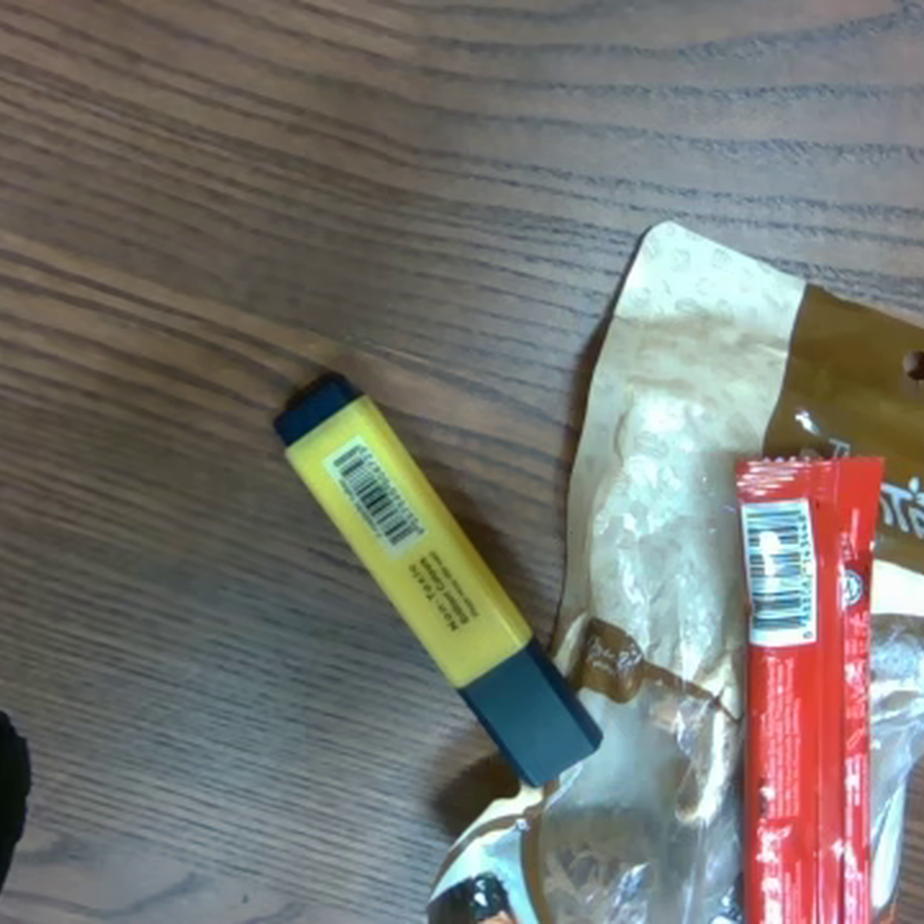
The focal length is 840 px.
**Moving sideways, through which edge could the barcode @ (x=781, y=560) leave the frame after the shorter trip: right or left?
A. left
B. right**
B.

**Which side should I shove the barcode from, right or left, so it slides out of the frame across the closer side edge?
A. right
B. left**
B.

**Which side of the snack pouch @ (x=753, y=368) do I nudge, right or left, so it ends up farther from the middle of the image?
A. right
B. left**
B.

